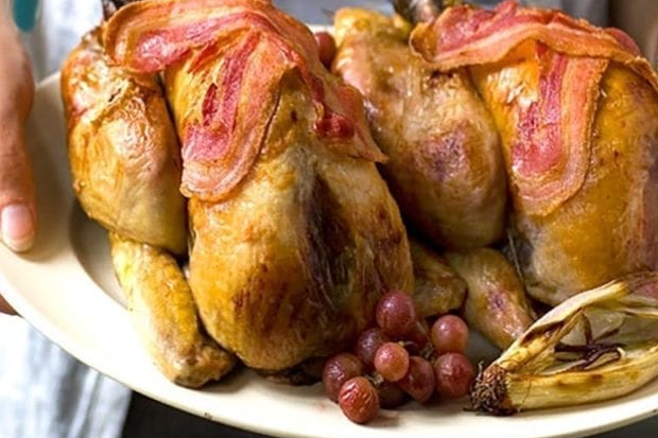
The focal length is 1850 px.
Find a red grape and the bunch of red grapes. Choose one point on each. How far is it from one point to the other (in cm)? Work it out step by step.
Red grape: at (359, 400), depth ≈ 80.7 cm
Bunch of red grapes: at (400, 361), depth ≈ 82.2 cm
Offset in the image plane ≈ 2.4 cm
Depth offset = 82.2 - 80.7 = 1.5 cm
Straight-line distance = sqrt(offset in the image plane^2 + depth offset^2) = sqrt(2.4^2 + 1.5^2) = 2.8 cm
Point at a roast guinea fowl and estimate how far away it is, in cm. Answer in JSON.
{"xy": [544, 159], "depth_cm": 87.3}
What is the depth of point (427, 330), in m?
0.86
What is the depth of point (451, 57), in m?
0.92
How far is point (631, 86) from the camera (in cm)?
88.4
